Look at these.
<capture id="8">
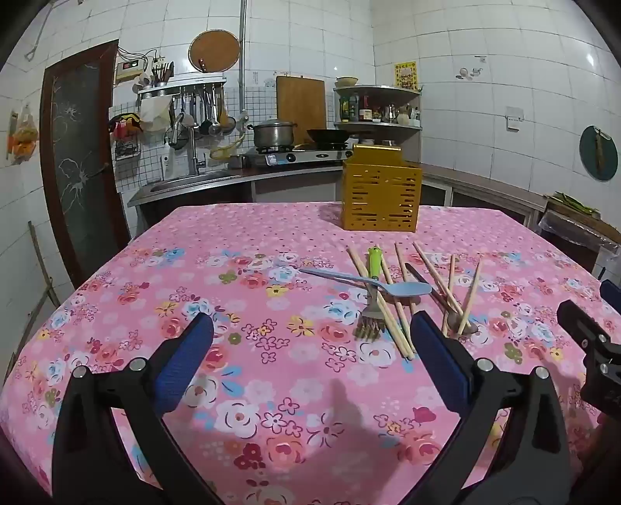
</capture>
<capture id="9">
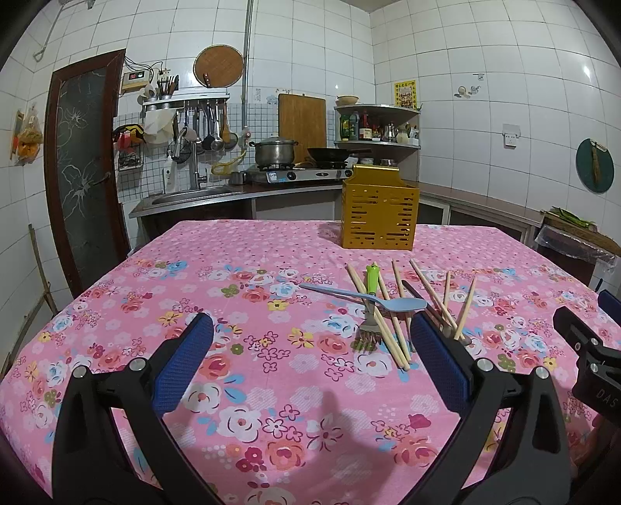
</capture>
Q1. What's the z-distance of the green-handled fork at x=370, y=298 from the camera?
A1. 11.4 in

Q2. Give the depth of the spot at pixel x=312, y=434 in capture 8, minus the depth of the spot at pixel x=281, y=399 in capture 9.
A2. -1.5 in

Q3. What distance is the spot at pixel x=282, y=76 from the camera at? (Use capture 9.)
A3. 60.1 in

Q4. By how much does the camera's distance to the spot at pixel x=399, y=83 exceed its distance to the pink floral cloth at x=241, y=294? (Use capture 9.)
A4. 56.5 in

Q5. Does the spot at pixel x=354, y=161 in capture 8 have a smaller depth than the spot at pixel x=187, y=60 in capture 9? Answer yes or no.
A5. yes

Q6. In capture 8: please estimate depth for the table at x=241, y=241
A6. 16.4 in

